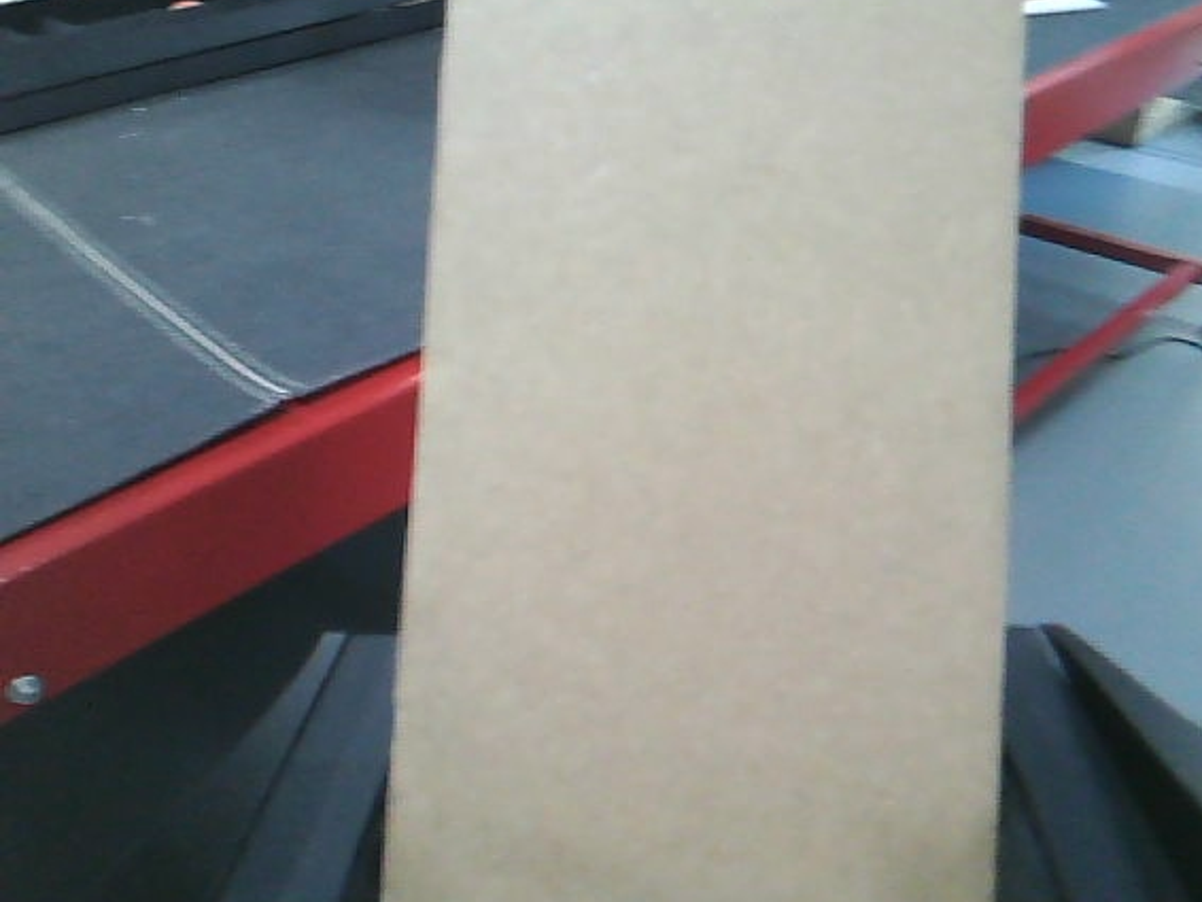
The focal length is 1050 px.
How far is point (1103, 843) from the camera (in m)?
0.081
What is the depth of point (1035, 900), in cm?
7.8
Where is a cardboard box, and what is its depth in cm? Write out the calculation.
Position in the image: (723, 366)
Edge pixels: (418, 437), (1010, 458)
Apparent size = √((1010 - 418)² + (458 - 437)²) = 592 px
Physical size ≈ 4.8 cm
Distance = focal length · physical size / apparent size = 1050 · 4.8 / 592 = 8.5 cm
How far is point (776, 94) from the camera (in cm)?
8.7
